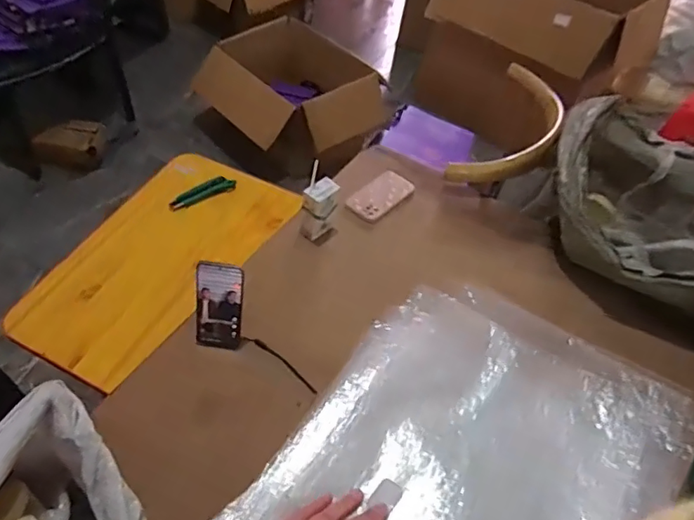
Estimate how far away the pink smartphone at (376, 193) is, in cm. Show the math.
Opposite edges: (355, 214), (403, 177)
Real span across the line of sight ≈ 13.2 cm
Span in pixels = √((403 − 355)² + (214 − 177)²) = 61 px
Focal length ≈ 520 px
Depth = focal length × real span ÷ span in pixels = 520 × 13.2 ÷ 61 = 112.5 cm
